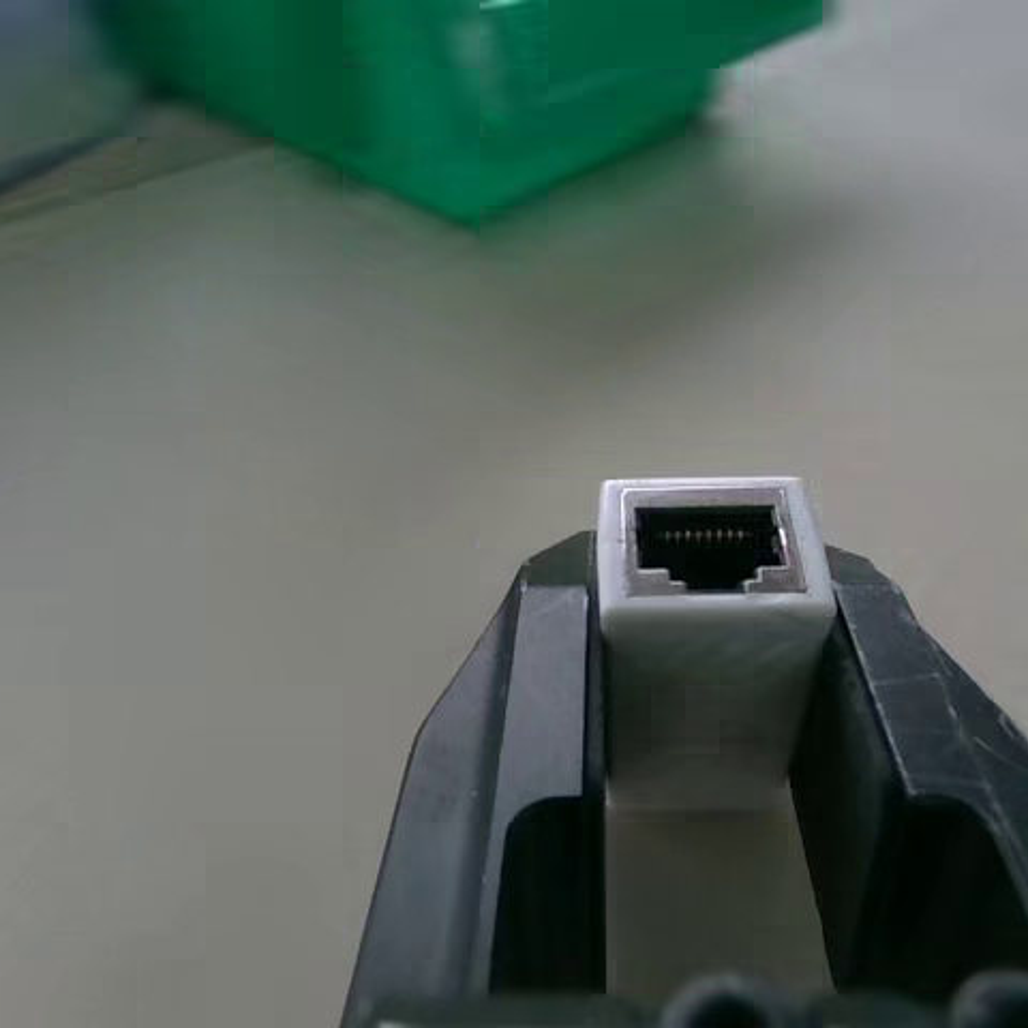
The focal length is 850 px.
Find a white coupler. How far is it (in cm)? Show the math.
Pixel: (707, 570)
Opposite edges: (716, 478), (716, 810)
Size in the image = 810 − 478 = 332 px
Actual size ≈ 3.5 cm
Distance from the camera = focal length × actual size ÷ size in the image = 850 × 3.5 ÷ 332 = 9.0 cm
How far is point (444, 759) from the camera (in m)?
0.062
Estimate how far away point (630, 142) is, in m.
0.226
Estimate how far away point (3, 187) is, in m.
0.205
